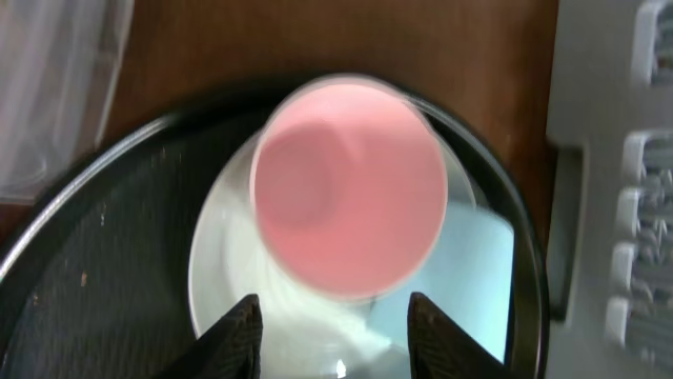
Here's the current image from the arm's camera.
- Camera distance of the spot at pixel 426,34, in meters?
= 0.251
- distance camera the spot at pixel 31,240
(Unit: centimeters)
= 14.4
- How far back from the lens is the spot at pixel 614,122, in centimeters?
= 25.4
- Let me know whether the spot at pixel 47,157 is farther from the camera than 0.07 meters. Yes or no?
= Yes.
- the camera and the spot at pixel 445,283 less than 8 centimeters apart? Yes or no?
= No.
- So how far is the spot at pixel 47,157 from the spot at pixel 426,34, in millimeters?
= 242
